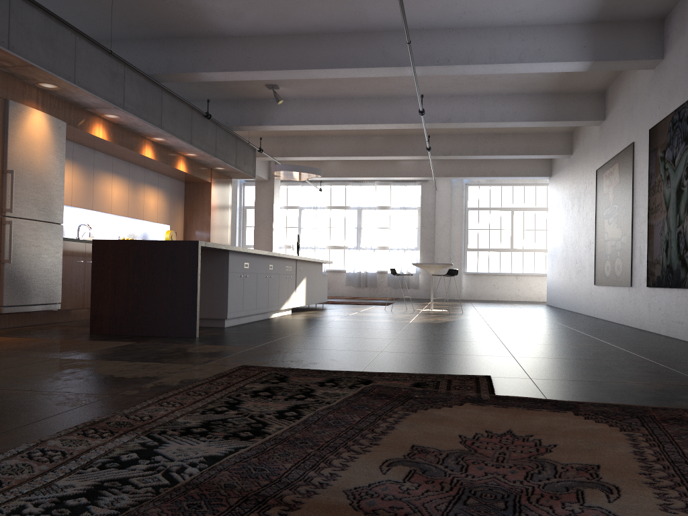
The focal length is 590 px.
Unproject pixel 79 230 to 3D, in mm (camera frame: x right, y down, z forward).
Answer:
(-4312, -599, 8855)

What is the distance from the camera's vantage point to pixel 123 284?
19.7 ft

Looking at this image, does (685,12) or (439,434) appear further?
(685,12)

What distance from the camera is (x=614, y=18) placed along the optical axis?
296 inches

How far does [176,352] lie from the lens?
4.74 m

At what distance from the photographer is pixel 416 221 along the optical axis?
63.3ft

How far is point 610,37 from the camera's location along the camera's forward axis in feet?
25.0

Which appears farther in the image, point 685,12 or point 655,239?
point 655,239

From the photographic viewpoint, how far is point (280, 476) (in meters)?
1.78

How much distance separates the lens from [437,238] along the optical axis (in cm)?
1910

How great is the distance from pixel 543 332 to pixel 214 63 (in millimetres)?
5751

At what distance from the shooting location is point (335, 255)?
19.8 meters

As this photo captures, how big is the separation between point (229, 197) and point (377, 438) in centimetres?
1103

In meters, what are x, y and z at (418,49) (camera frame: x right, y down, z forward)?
(0.65, -2.96, 7.96)

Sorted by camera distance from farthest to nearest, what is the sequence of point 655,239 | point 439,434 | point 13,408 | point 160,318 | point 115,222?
1. point 115,222
2. point 655,239
3. point 160,318
4. point 13,408
5. point 439,434

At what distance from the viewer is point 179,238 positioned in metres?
11.6

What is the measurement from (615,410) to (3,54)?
20.4 ft

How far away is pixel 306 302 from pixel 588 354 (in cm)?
637

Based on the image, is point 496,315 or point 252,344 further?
point 496,315

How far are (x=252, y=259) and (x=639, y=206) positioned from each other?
213 inches

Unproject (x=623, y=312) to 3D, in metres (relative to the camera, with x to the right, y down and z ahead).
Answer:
(3.87, 0.63, 9.07)

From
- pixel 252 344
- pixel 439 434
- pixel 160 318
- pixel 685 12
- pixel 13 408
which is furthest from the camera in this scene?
pixel 685 12

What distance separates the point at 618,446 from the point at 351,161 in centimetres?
1525
